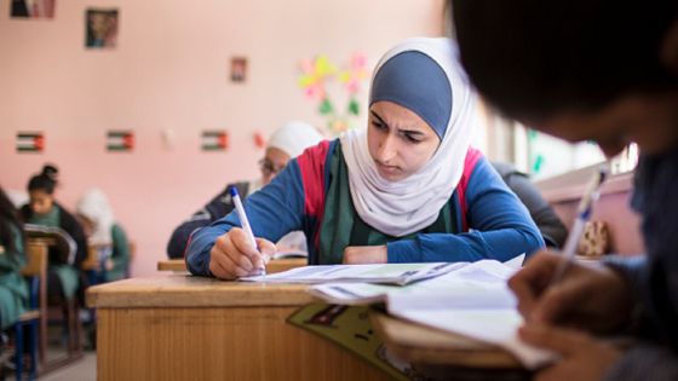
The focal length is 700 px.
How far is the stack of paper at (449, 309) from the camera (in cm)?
61.6
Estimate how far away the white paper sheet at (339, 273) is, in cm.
101.0
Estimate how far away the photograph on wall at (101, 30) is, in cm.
598.0
